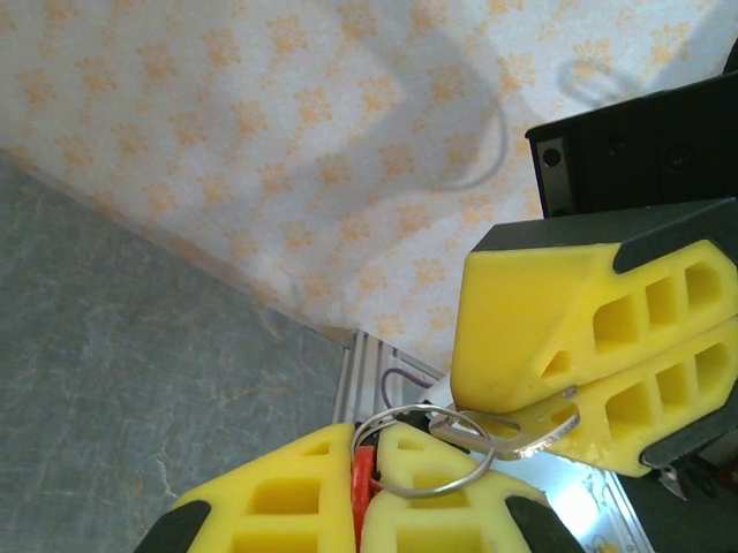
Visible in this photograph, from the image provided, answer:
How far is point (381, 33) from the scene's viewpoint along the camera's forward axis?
0.594 m

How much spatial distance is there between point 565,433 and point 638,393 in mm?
24

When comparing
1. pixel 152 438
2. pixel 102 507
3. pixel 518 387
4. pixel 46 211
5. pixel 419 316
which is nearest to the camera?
pixel 518 387

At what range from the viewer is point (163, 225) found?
2.418 ft

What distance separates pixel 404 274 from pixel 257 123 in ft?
1.061

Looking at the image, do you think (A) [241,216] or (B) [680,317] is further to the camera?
(A) [241,216]

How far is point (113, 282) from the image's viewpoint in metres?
0.568

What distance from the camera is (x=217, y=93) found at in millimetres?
641

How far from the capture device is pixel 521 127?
0.633m

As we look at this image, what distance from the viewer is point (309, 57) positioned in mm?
613

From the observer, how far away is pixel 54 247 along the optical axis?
1.836 ft

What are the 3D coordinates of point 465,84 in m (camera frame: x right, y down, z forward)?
(0.139, -0.263, 0.615)

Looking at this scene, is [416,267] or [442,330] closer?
[416,267]

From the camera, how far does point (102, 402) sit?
43.7cm

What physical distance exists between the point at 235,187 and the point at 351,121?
0.674ft

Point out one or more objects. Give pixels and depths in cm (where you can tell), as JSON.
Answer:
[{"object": "keyring", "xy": [422, 492]}, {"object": "silver key", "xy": [507, 436], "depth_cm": 8.1}]

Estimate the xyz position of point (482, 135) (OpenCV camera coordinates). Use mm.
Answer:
(169, -202, 643)

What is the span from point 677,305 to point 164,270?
648 millimetres
